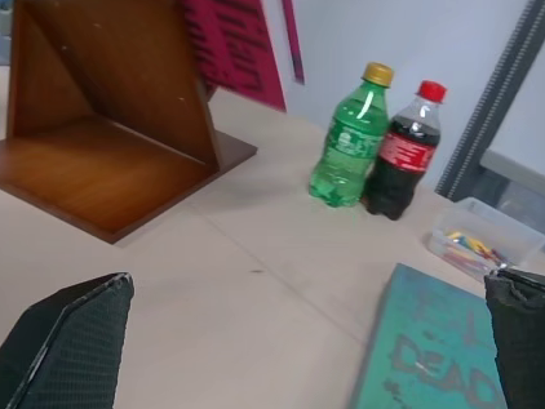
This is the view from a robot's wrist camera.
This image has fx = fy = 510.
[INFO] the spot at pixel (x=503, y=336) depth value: 0.093 metres
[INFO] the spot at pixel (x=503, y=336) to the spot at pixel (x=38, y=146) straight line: 0.481 metres
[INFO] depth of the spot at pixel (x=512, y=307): 0.090 metres
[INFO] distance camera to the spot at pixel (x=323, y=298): 0.414 metres
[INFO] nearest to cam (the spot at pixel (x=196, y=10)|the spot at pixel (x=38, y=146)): the spot at pixel (x=196, y=10)
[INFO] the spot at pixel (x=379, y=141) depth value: 0.559 metres
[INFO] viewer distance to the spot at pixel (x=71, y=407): 0.070 metres
